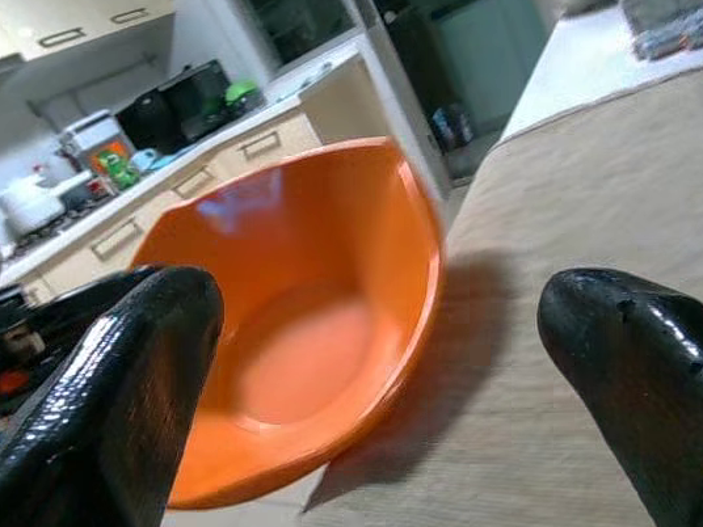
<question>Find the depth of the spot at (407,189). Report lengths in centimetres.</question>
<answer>~25.7 cm.</answer>
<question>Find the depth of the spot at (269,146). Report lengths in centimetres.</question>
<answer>~196.3 cm.</answer>
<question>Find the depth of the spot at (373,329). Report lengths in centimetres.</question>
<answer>~26.8 cm.</answer>
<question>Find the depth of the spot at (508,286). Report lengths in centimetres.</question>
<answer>~21.9 cm.</answer>
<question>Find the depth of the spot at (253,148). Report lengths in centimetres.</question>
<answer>~200.4 cm.</answer>
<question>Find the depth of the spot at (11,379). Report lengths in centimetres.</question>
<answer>~19.9 cm.</answer>
